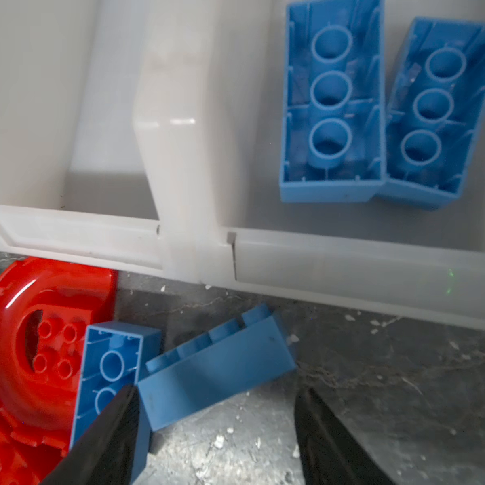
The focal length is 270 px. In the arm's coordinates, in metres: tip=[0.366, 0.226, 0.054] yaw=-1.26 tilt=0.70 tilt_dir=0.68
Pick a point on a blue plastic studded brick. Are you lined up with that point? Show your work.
Blue plastic studded brick: at (228, 361)
Going straight down, the gripper lands at: (225, 386)
Gap right in the image ~ 0.002 m
Gap up in the image ~ 0.009 m
Image right, in the arm's axes = (cos(yaw), sin(yaw)) = (cos(-1.26), sin(-1.26)) = (0.306, -0.952)
Image up, in the arm's axes = (-sin(yaw), cos(yaw)) = (0.952, 0.306)
Move = gap right * image right + gap up * image up = 0.002 * (0.306, -0.952) + 0.009 * (0.952, 0.306) = (0.009, 0.001) m
Goal = tip + move = (0.366, 0.226) + (0.009, 0.001) = (0.375, 0.227) m
Distance to move = sqrt(0.009**2 + 0.001**2) = 0.009 m
Lined up (within 0.02 m)? 0.009 < 0.02, so yes
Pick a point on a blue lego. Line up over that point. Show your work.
Blue lego: at (333, 142)
Going straight down, the gripper lands at: (225, 386)
Gap right in the image ~ 0.043 m
Gap up in the image ~ 0.081 m
Image right, in the arm's axes = (cos(yaw), sin(yaw)) = (cos(-1.26), sin(-1.26)) = (0.306, -0.952)
Image up, in the arm's axes = (-sin(yaw), cos(yaw)) = (0.952, 0.306)
Move = gap right * image right + gap up * image up = 0.043 * (0.306, -0.952) + 0.081 * (0.952, 0.306) = (0.090, -0.016) m
Goal = tip + move = (0.366, 0.226) + (0.090, -0.016) = (0.456, 0.210) m
Distance to move = sqrt(0.090**2 + (-0.016)**2) = 0.091 m
Lined up to begin with (within 0.02 m)? 0.091 >= 0.02, so no
